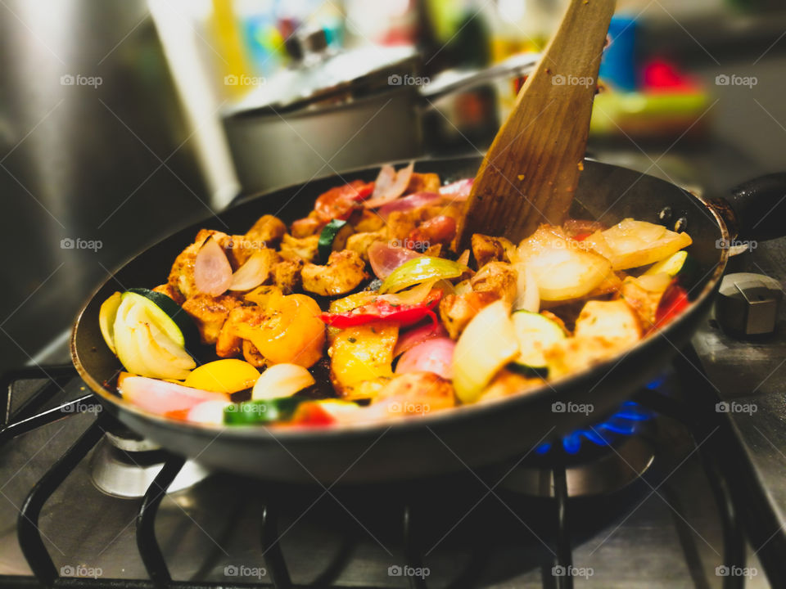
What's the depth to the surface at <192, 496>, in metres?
~0.348 metres.

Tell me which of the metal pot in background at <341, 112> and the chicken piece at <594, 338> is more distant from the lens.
The metal pot in background.

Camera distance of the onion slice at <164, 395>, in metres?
~0.307 metres.

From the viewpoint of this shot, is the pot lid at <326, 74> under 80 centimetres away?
Yes.

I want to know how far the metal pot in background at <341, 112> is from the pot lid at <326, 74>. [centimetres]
~3.1 centimetres.

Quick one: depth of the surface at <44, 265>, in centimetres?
~49.3 centimetres.

